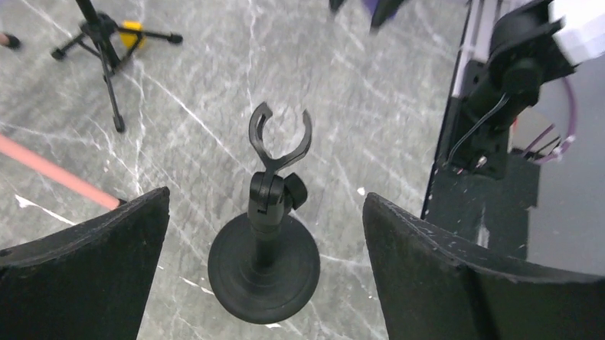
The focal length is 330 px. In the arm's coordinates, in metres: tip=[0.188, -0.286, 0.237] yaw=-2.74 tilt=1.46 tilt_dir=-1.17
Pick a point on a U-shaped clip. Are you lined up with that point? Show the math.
U-shaped clip: pixel (274, 164)
Going straight down, the gripper lands at: (265, 290)
Error right in the image ≈ 0.004 m
Error up in the image ≈ 0.037 m
Image right, in the arm's axes = (cos(yaw), sin(yaw)) = (cos(-2.74), sin(-2.74)) = (-0.920, -0.391)
Image up, in the arm's axes = (-sin(yaw), cos(yaw)) = (0.391, -0.920)
Move = error right × image right + error up × image up = 0.004 × (-0.920, -0.391) + 0.037 × (0.391, -0.920) = (0.011, -0.036) m
Target = tip + move = (0.188, -0.286) + (0.011, -0.036) = (0.199, -0.322) m
Length of the move = √(0.011² + (-0.036)²) = 0.038 m
Lined up (within 0.02 m)? 0.038 ≥ 0.02, so no
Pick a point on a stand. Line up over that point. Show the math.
Stand: pixel (263, 256)
Going straight down, the gripper lands at: (265, 290)
Error right in the image ≈ -0.003 m
Error up in the image ≈ 0.023 m
Image right, in the arm's axes = (cos(yaw), sin(yaw)) = (cos(-2.74), sin(-2.74)) = (-0.920, -0.391)
Image up, in the arm's axes = (-sin(yaw), cos(yaw)) = (0.391, -0.920)
Move = error right × image right + error up × image up = -0.003 × (-0.920, -0.391) + 0.023 × (0.391, -0.920) = (0.012, -0.020) m
Target = tip + move = (0.188, -0.286) + (0.012, -0.020) = (0.200, -0.306) m
Length of the move = √(0.012² + (-0.020)²) = 0.023 m
Already lined up (within 0.02 m)? 0.023 ≥ 0.02, so no
